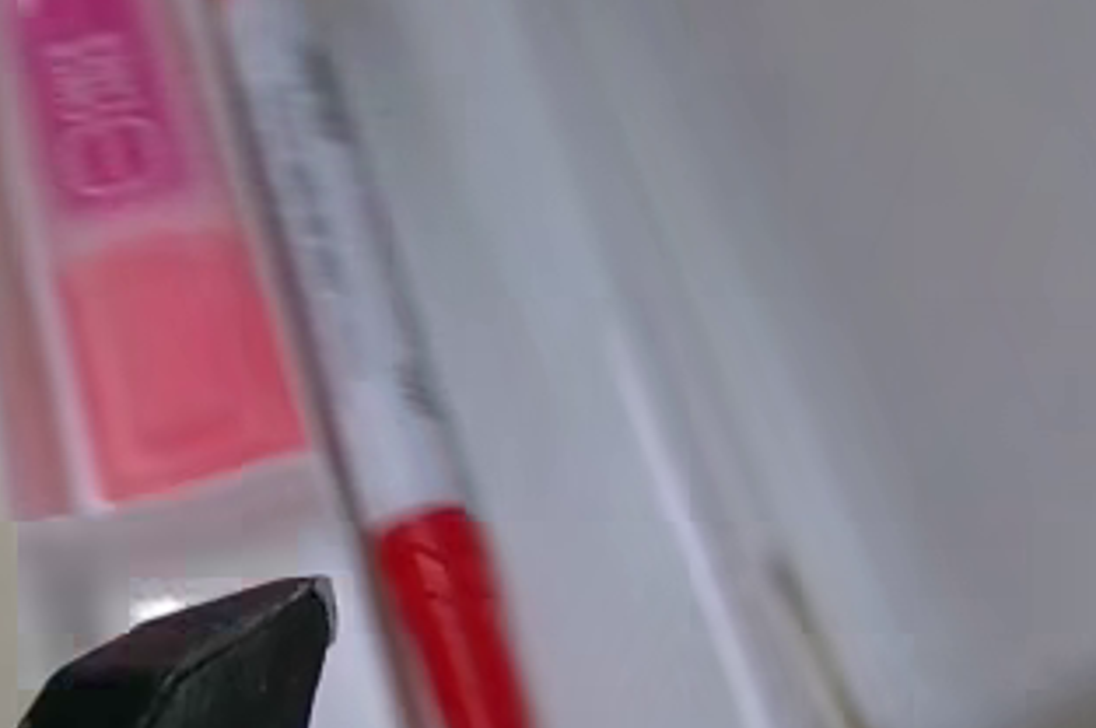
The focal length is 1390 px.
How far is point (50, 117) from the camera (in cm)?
19.0
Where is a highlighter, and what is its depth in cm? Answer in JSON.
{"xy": [173, 376], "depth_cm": 17.6}
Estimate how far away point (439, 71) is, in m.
0.215
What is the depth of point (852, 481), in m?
0.174
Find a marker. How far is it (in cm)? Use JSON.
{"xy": [397, 449], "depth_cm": 17.9}
